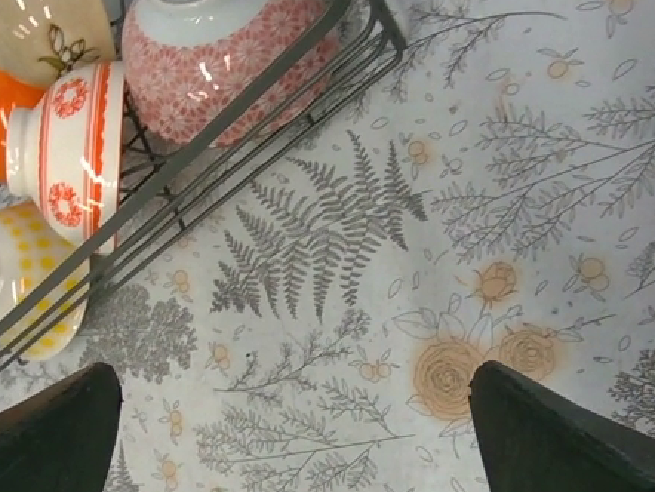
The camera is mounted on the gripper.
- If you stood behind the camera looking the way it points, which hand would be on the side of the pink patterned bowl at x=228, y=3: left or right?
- Left.
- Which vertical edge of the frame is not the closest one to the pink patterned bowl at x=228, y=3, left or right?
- Right.
